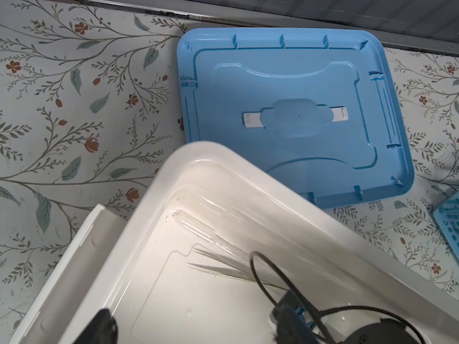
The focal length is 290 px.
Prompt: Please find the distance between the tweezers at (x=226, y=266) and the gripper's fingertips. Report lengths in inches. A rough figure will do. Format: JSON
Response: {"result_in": 11}

